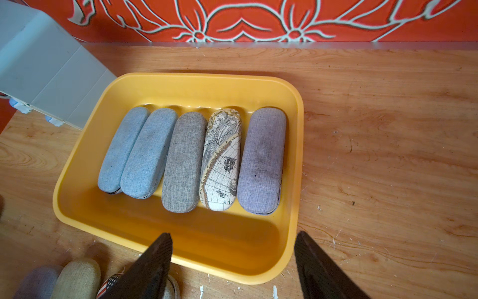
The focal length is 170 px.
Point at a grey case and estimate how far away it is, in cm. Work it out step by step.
Location: (263, 156)
Edges: (256, 214), (265, 107)
Apparent size = √((265 − 256)² + (214 − 107)²) = 107 px
True size ≈ 15.8 cm
Depth = focal length × true size ÷ apparent size = 170 × 15.8 ÷ 107 = 25.1 cm
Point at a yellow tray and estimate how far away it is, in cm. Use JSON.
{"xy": [234, 244], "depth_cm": 24.6}
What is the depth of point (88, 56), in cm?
32.5
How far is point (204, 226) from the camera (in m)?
0.27
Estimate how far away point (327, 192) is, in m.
0.25
